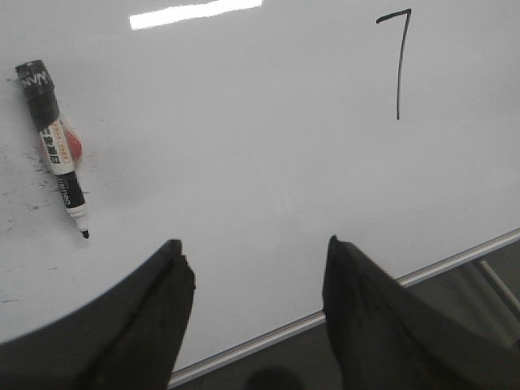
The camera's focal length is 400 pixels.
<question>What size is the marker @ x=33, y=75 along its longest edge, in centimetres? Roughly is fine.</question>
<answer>Best guess, 14 centimetres.</answer>
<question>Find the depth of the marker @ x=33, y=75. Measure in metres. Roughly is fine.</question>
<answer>The camera is 0.28 metres from the marker @ x=33, y=75.</answer>
